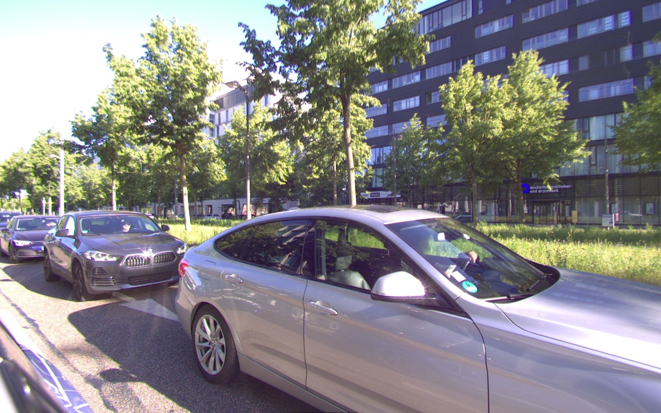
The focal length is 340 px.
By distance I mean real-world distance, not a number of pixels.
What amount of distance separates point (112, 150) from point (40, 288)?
697 inches

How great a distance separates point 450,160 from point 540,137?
40.9 feet

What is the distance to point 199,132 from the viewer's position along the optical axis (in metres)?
15.7

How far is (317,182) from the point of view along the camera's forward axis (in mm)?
37528

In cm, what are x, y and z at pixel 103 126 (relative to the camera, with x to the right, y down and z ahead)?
(-1422, -494, 2206)

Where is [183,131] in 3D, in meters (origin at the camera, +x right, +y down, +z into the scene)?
(-6.35, -3.21, 15.36)

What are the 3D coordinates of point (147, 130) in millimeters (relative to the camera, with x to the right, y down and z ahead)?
(-8490, -3478, 16388)

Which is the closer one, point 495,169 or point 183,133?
point 183,133

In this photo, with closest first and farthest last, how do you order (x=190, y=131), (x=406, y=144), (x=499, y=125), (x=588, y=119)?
(x=190, y=131)
(x=499, y=125)
(x=406, y=144)
(x=588, y=119)

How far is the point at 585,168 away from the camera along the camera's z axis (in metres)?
35.6

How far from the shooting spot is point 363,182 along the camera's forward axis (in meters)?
38.6

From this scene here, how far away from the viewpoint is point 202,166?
124 feet

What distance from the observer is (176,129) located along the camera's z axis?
1540 centimetres

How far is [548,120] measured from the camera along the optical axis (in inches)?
995

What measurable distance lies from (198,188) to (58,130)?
1540 cm

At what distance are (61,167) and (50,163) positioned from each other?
1116 mm

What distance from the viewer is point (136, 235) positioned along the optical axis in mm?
6653

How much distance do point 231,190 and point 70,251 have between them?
154 feet

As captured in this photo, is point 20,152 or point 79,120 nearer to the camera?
point 79,120

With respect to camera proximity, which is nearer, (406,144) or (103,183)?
(406,144)

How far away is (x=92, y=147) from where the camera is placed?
22.4 m

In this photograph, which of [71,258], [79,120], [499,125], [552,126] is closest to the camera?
[71,258]

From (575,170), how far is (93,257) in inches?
1699
